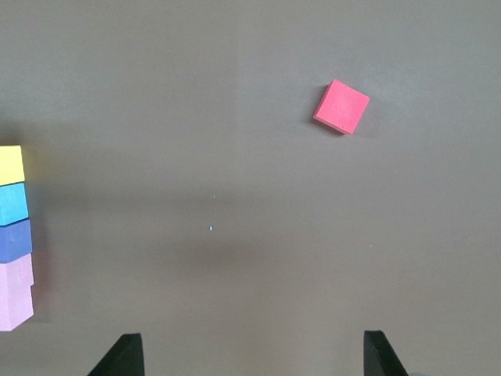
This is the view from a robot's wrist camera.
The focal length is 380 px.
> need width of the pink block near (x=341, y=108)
63 mm
